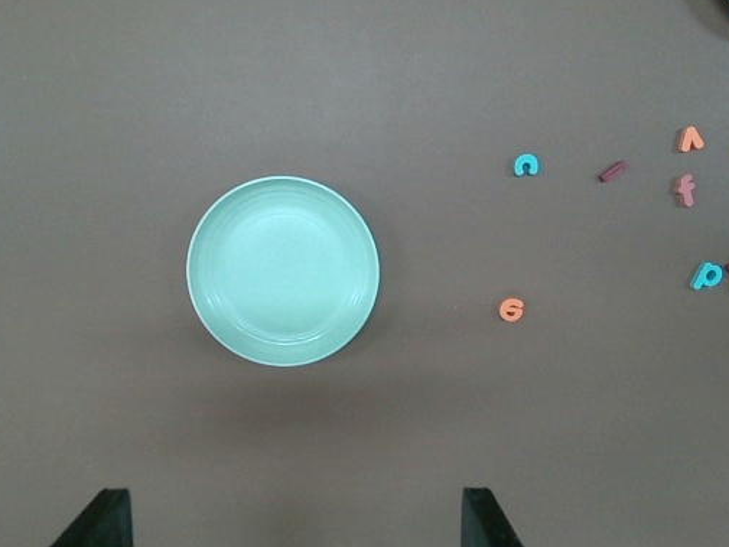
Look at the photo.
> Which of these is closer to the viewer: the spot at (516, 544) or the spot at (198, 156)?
spot at (516, 544)
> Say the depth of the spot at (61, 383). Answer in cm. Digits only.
59.8
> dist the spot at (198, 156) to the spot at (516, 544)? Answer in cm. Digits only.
52.5
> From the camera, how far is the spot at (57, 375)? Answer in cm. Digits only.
59.6
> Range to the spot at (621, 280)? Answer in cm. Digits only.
62.2
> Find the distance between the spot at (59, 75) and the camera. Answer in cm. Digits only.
54.7
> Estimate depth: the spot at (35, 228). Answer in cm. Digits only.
56.9
